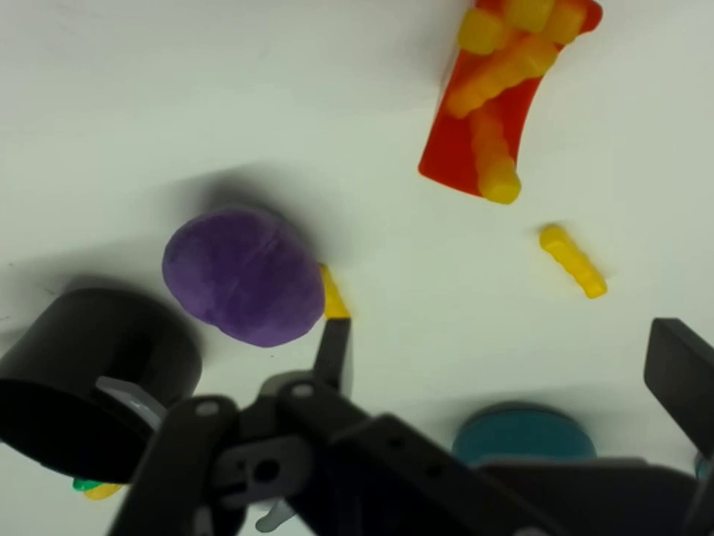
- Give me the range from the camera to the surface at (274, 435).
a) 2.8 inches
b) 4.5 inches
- b
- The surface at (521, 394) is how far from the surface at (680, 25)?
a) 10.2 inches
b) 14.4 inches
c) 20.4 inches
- a
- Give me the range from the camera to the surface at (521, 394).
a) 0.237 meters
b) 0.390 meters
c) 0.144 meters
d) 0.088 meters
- b
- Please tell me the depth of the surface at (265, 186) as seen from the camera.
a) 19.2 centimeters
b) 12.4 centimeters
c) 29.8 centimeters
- c
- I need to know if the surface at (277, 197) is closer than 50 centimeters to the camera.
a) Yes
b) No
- a
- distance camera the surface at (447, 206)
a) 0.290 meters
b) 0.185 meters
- a
